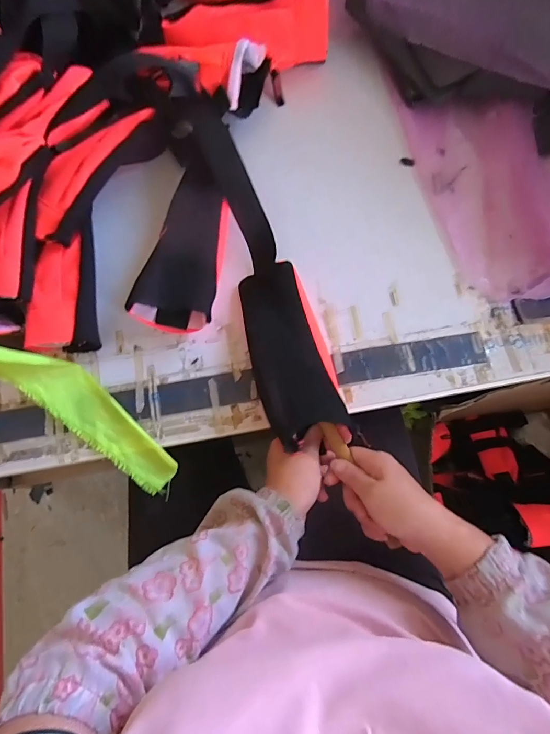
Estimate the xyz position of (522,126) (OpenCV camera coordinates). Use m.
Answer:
(0.309, -0.301, 0.506)

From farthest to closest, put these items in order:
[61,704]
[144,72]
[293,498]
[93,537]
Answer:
[93,537] → [144,72] → [293,498] → [61,704]

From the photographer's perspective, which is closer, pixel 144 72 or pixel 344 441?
pixel 344 441

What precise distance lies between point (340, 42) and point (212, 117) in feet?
0.816

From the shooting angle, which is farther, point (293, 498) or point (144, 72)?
point (144, 72)

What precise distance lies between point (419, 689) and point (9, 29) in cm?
67.0

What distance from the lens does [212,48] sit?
0.506 m

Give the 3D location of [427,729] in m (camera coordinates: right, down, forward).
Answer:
(0.081, 0.194, 0.208)

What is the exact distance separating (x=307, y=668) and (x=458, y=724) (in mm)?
85

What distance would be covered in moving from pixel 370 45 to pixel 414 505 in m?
0.602

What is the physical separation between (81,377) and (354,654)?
39.2 cm

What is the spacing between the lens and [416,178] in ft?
1.752

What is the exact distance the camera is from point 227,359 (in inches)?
18.77

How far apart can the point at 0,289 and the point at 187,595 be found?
14.89 inches

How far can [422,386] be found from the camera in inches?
18.57

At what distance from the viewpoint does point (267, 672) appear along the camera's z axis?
0.242 meters

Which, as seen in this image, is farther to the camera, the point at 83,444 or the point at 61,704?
the point at 83,444

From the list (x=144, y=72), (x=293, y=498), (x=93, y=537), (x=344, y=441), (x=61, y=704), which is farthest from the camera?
(x=93, y=537)

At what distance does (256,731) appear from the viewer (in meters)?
0.202

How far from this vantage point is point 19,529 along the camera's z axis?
43.62 inches

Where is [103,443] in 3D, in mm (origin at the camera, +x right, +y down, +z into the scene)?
(-198, 89, 445)

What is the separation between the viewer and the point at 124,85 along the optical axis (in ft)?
1.623

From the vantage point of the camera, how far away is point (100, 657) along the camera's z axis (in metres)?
0.269
